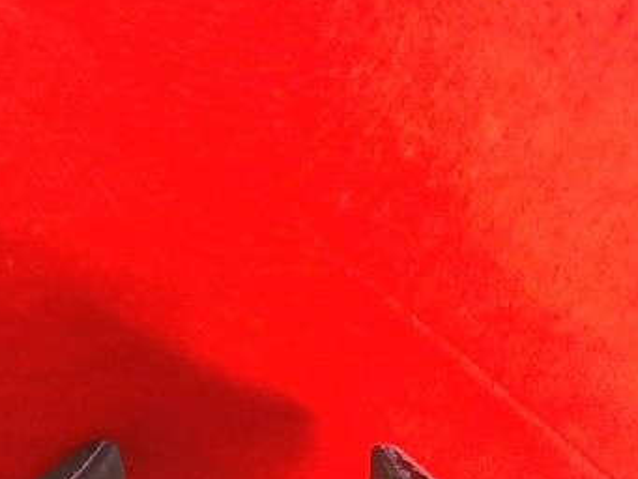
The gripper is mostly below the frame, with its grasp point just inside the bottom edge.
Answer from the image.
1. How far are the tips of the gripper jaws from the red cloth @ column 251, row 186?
~5.6 cm.
